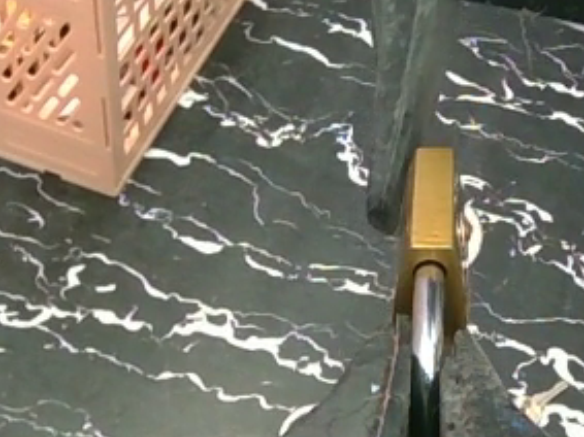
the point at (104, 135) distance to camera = 21.7 in
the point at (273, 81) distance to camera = 26.6 in
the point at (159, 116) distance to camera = 24.7 in
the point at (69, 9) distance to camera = 18.9 in
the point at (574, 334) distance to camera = 22.3 in
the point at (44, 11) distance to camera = 19.2 in
